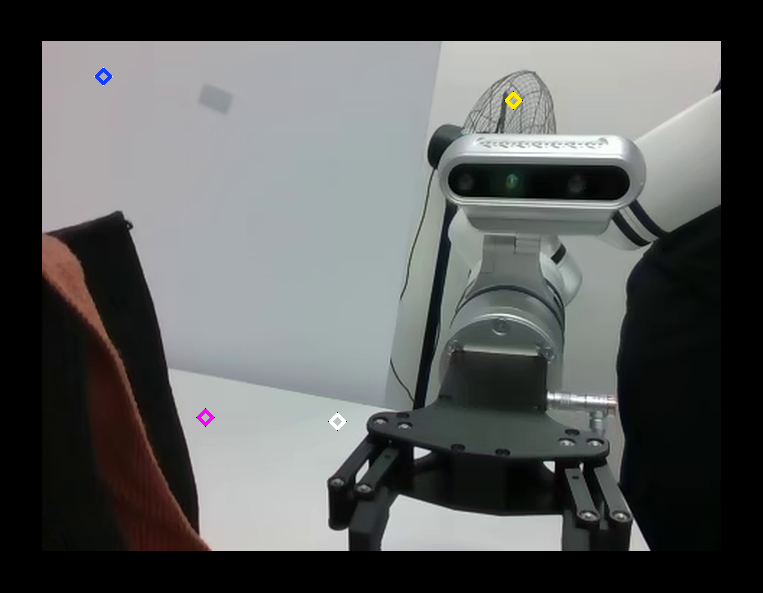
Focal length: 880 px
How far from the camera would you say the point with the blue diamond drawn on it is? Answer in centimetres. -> 83.5 cm
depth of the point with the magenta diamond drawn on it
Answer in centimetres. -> 72.8 cm
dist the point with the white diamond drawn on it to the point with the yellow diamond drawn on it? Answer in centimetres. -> 131.3 cm
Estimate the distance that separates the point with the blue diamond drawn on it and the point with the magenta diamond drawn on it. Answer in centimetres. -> 35.1 cm
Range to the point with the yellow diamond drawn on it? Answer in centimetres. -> 193.6 cm
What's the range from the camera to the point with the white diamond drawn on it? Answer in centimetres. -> 78.2 cm
